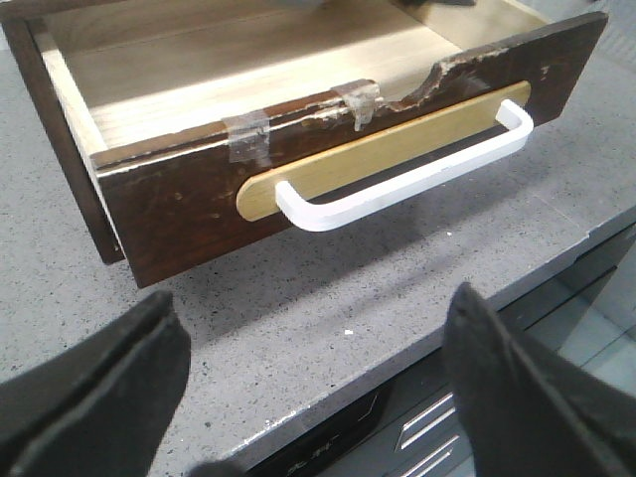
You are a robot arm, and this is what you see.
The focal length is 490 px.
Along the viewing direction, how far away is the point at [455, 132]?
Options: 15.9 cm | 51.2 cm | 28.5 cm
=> 28.5 cm
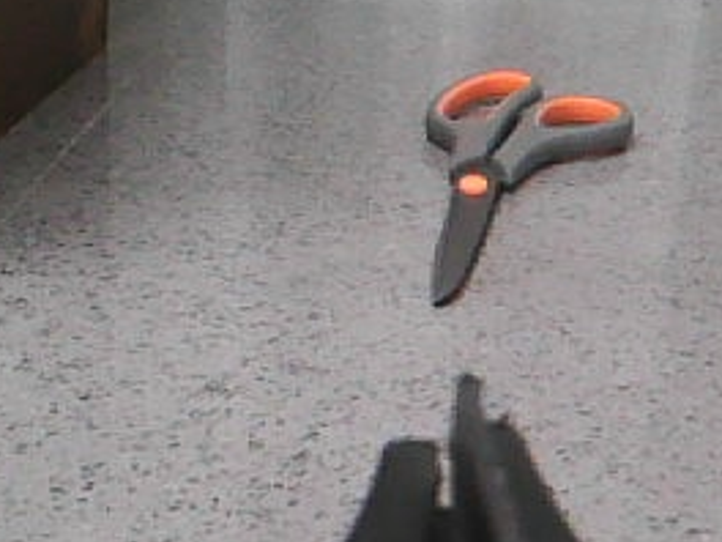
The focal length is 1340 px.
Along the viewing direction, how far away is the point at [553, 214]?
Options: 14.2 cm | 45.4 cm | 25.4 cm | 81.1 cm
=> 45.4 cm
